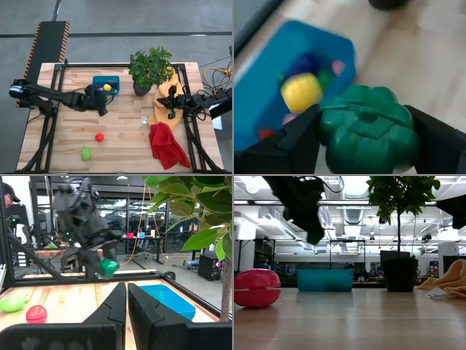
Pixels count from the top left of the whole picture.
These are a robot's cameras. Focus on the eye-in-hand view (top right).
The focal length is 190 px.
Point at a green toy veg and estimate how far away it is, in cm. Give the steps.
Location: (367, 132)
Edges: (320, 134), (417, 134)
Size in the image = 417 - 320 = 97 px
Physical size ≈ 4.3 cm
Depth = focal length · physical size / size in the image = 190 · 4.3 / 97 = 8.4 cm
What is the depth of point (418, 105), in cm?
26.1
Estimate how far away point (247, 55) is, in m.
0.375
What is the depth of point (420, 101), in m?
0.263
